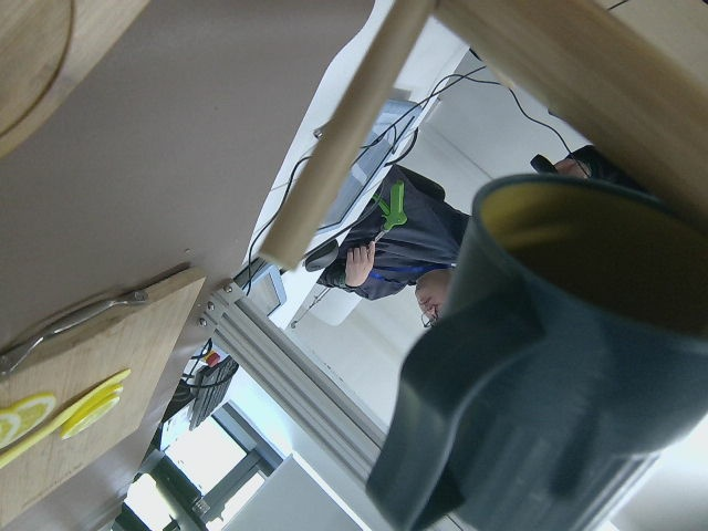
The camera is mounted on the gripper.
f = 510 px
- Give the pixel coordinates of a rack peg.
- <343, 144>
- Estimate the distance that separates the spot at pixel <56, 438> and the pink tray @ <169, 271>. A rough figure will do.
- no pink tray in view
